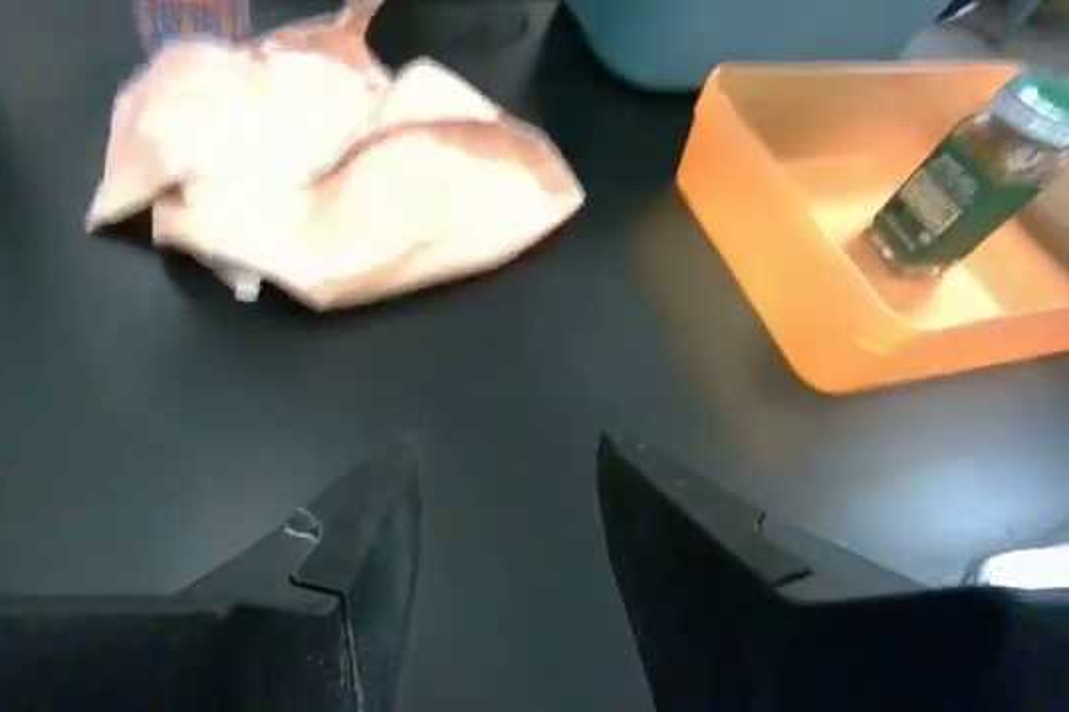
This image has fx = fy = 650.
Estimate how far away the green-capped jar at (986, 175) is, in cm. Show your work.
True size ≈ 5.4 cm
Opposite edges: (948, 137), (1021, 210)
Size in the image = √((1021 - 948)² + (210 - 137)²) = 103 px
Distance from the camera = focal length · true size / size in the image = 650 · 5.4 / 103 = 34.1 cm
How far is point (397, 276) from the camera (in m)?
0.303
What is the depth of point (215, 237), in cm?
28.8
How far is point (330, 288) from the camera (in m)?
0.290
